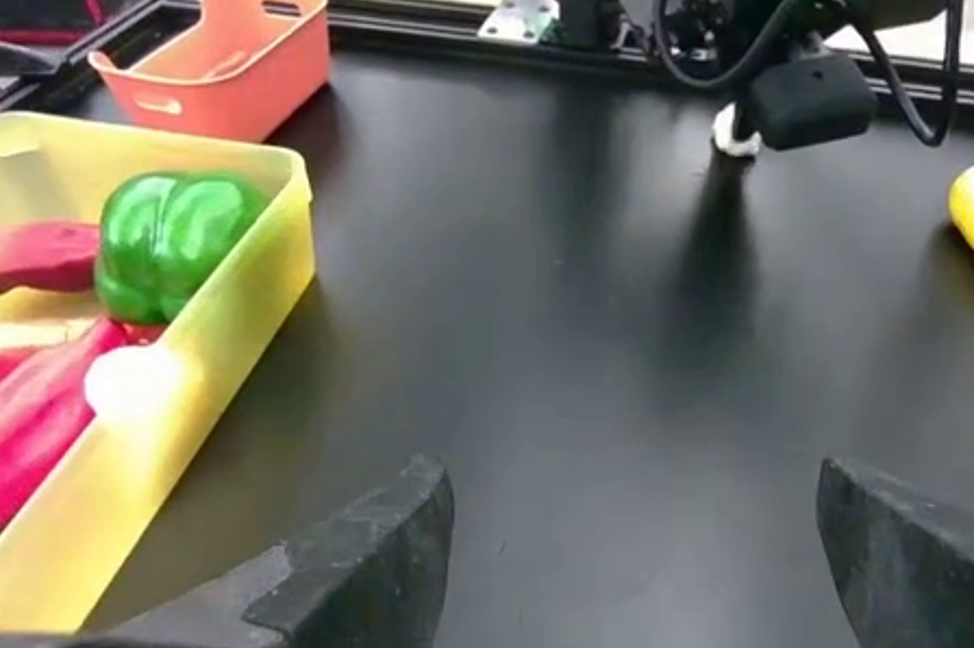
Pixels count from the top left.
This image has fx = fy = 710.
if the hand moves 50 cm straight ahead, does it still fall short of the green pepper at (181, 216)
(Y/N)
N
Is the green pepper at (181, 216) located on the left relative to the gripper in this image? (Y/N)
Y
